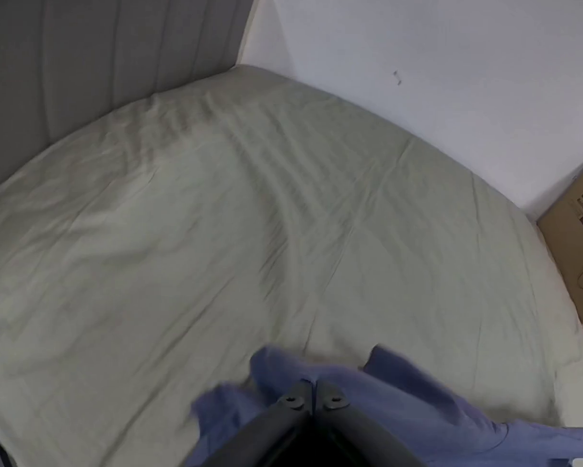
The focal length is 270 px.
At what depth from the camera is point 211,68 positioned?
30.10 inches

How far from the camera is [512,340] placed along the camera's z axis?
1.157 ft

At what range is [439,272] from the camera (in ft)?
1.335

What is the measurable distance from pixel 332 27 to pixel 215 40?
41.6cm

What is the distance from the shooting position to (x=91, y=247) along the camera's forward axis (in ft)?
0.841

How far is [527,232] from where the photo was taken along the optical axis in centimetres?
77.0

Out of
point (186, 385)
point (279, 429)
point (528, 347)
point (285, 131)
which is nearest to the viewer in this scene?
point (279, 429)

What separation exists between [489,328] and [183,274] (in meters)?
0.466

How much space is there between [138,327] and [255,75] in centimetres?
89.8

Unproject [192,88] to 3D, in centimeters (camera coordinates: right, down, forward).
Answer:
(-26.1, -38.3, 63.0)

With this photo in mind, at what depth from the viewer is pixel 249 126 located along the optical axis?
21.35 inches

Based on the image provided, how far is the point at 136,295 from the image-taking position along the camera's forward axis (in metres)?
0.239

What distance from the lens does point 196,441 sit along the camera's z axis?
0.167m

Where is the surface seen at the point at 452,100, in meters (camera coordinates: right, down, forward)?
(0.580, -0.516, 0.826)

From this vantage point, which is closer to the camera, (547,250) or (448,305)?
(448,305)

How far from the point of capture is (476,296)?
398mm

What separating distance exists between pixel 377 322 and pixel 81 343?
1.049ft

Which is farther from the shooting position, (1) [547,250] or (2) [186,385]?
(1) [547,250]

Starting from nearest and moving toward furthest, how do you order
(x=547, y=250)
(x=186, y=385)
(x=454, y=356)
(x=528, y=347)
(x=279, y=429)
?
(x=279, y=429) < (x=186, y=385) < (x=454, y=356) < (x=528, y=347) < (x=547, y=250)

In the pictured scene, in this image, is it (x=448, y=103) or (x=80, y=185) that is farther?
(x=448, y=103)

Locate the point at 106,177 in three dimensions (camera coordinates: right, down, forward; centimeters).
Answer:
(-26.7, -8.7, 33.4)

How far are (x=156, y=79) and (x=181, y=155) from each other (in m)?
0.331

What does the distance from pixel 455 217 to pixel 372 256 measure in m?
0.339
